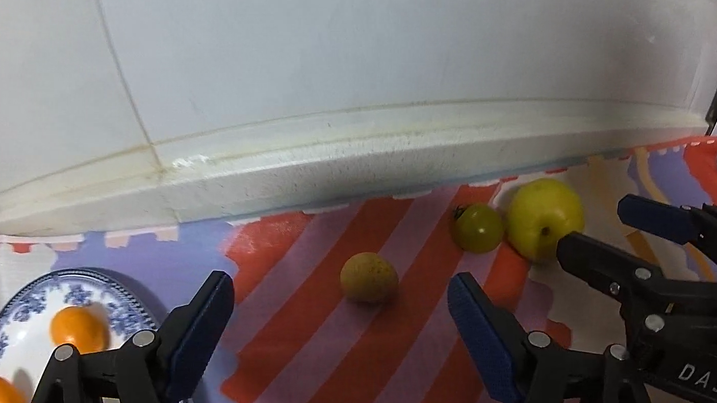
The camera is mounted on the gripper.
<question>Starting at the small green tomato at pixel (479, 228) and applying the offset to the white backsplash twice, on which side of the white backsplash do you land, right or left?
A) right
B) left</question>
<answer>B</answer>
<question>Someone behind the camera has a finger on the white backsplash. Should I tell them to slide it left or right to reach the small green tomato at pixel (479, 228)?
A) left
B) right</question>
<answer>B</answer>
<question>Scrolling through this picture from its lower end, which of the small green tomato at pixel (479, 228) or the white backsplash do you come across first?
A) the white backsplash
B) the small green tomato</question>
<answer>B</answer>
